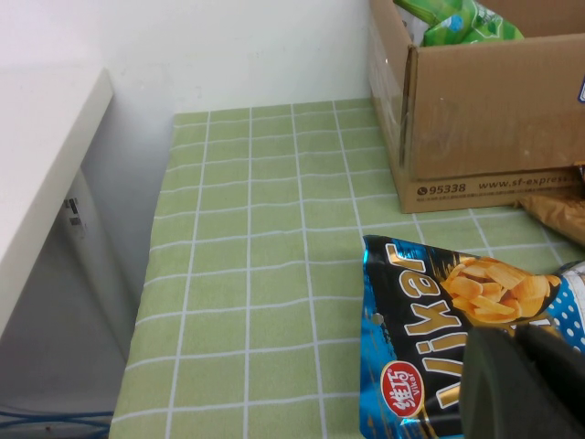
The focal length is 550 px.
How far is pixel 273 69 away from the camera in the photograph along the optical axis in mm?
664

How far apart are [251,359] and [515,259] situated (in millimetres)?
236

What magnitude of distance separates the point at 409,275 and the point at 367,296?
3.7 cm

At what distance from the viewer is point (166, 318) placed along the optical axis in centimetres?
42.3

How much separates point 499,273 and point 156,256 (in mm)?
280

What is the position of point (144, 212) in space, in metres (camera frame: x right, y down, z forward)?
(-0.207, -0.028, 0.795)

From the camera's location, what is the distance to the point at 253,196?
54.3 centimetres

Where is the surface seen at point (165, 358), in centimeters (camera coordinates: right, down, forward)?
(-8.8, 9.0, 39.5)

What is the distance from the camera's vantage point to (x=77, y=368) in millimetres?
903

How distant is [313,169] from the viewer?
1.894 feet

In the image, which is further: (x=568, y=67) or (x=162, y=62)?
(x=162, y=62)

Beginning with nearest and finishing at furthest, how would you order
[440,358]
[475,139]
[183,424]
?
[440,358] < [183,424] < [475,139]

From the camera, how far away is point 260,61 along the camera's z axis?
0.658 m

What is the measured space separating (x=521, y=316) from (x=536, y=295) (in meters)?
0.019

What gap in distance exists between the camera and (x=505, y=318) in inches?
14.10

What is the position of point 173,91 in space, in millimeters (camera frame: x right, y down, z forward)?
(-141, -170, 678)

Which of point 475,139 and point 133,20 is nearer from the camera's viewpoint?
point 475,139

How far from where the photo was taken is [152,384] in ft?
1.242

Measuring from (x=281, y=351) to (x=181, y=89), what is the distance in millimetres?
400

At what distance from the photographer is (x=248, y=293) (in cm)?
44.3

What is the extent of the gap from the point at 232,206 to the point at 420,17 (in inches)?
10.27

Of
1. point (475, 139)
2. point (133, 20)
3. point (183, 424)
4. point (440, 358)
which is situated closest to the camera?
point (440, 358)

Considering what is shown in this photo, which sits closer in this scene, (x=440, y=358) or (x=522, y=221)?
(x=440, y=358)
